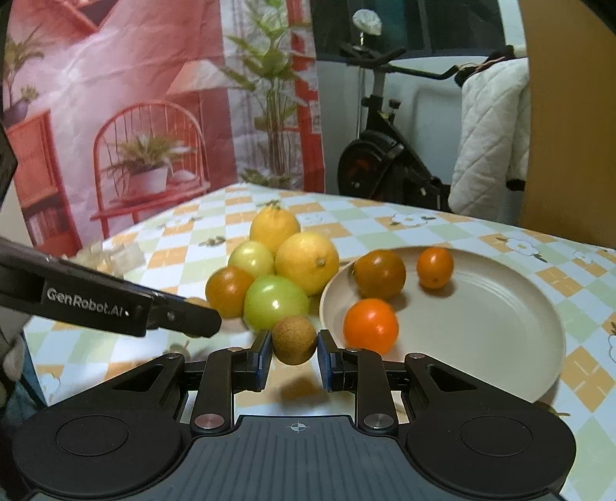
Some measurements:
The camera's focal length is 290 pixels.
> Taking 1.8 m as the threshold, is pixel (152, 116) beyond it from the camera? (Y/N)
N
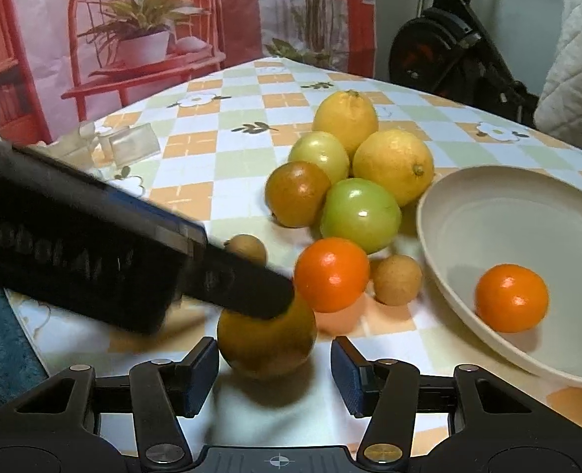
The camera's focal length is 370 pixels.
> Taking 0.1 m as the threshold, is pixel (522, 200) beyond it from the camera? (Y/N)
Y
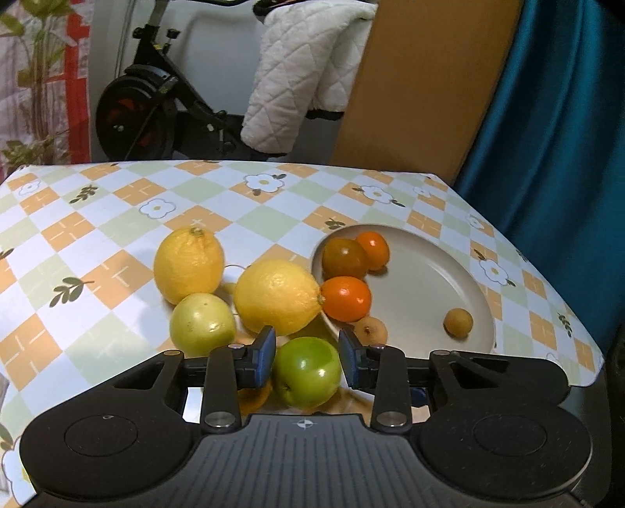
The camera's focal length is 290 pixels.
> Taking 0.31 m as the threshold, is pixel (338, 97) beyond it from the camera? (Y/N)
Y
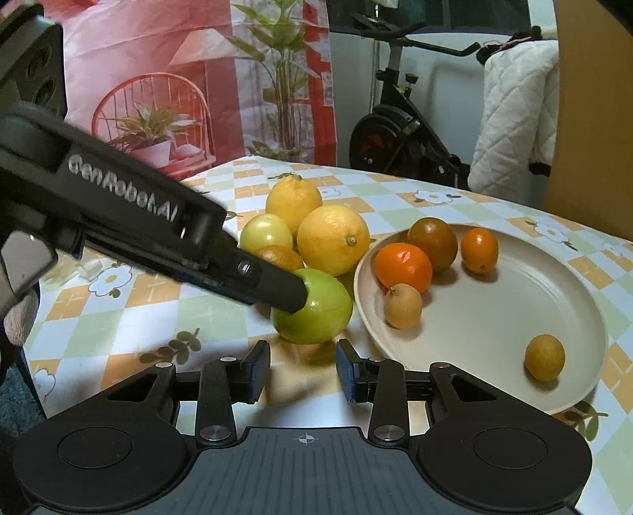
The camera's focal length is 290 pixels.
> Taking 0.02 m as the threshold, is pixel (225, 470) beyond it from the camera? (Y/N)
Y
